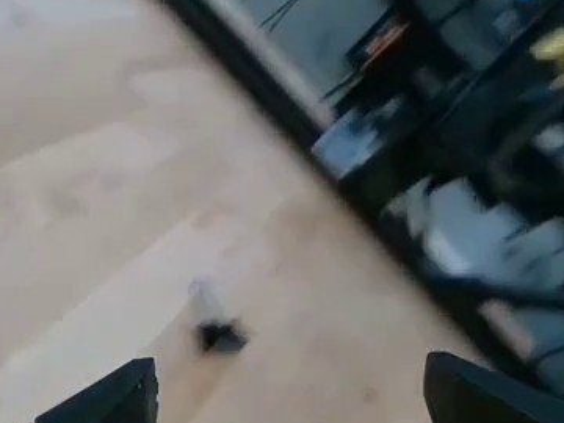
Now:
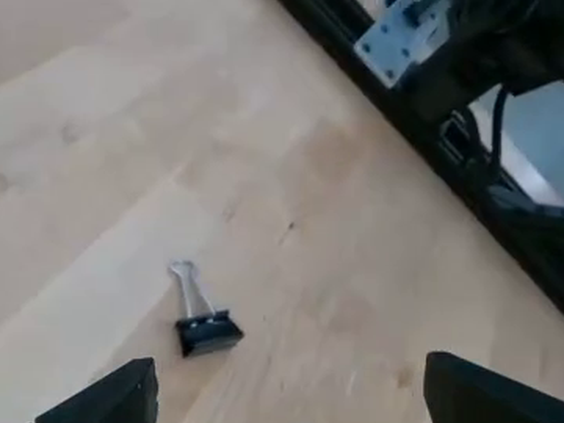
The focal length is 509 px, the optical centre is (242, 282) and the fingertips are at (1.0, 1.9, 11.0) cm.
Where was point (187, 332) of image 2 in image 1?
[205, 334]
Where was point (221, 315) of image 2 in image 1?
[226, 327]
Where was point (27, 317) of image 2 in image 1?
[86, 308]
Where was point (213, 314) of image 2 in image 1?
[220, 325]
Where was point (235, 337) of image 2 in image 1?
[239, 344]
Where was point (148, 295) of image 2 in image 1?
[173, 304]
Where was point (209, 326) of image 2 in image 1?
[219, 333]
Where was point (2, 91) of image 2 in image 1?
[65, 145]
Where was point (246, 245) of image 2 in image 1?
[243, 278]
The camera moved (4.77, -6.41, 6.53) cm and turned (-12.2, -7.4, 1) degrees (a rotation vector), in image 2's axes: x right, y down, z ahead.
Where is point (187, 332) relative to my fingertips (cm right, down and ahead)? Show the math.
Same point in image 1: (205, 334)
Lens distortion: small
Corrected for the turn = (205, 334) rotated by (12.2, 7.4, -1) degrees = (271, 225)
Parallax in y = 225 - 332 = -107 px
Pixels from centre = 225 - 282 = -57 px
Depth = (focal length * move down - pixels from centre * move ahead) / parallax = (509 * (-6.41) - (-57) * 6.53) / (-107) = (-3262.69 - (-372.21)) / (-107) = -2890.48 / (-107) = 27.0 cm
Right of the camera = (x - centre x) * depth / focal length = (187 - 242) * 27.0 / 509 = -2.9 cm
Down from the camera = (y - centre y) * depth / focal length = (332 - 282) * 27.0 / 509 = 2.7 cm
From the fingertips = (right, down, depth) - fingertips = (-2.9, 2.7, 27.0) - (1.0, 1.9, 11.0) = (-3.9, 0.8, 16.0) cm
If I closed now, would that point be between the fingertips? no
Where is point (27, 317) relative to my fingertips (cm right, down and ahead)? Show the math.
Same point in image 1: (86, 308)
Lens distortion: small
Corrected for the turn = (86, 308) rotated by (12.2, 7.4, -1) degrees = (154, 202)
Parallax in x = 154 - 27 = 127 px
Pixels from centre = 154 - 242 = -88 px
Depth = (focal length * move right - pixels from centre * move ahead) / parallax = (509 * 4.77 - (-88) * 6.53) / 127 = (2427.93 - (-574.64)) / 127 = 3002.57 / 127 = 23.6 cm
Right of the camera = (x - centre x) * depth / focal length = (27 - 242) * 23.6 / 509 = -10.0 cm
Down from the camera = (y - centre y) * depth / focal length = (317 - 282) * 23.6 / 509 = 1.6 cm
From the fingertips = (right, down, depth) - fingertips = (-10.0, 1.6, 23.6) - (1.0, 1.9, 11.0) = (-11.0, -0.3, 12.6) cm
If I closed now, would that point be between the fingertips? no
